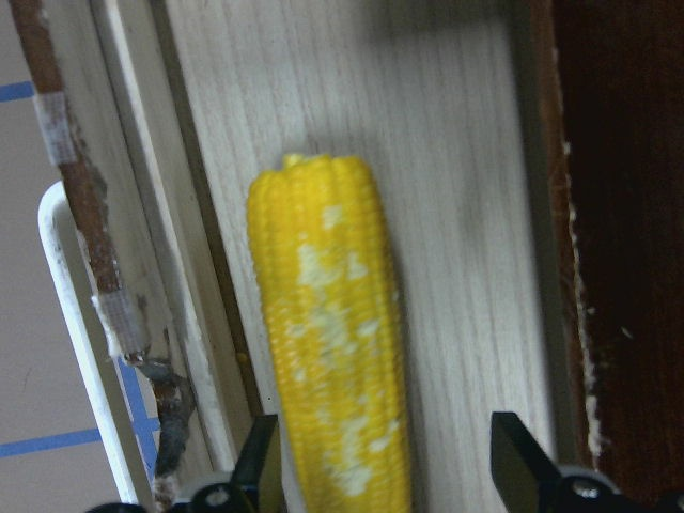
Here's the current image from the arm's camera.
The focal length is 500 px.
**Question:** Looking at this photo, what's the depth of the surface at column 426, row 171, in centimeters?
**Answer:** 22.2 centimeters

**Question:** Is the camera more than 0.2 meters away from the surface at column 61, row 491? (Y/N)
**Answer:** Y

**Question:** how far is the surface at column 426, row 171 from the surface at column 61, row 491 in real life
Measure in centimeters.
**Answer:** 35.4 centimeters

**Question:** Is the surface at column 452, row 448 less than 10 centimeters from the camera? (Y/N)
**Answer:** N

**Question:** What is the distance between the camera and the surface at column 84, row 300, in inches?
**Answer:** 7.8 inches

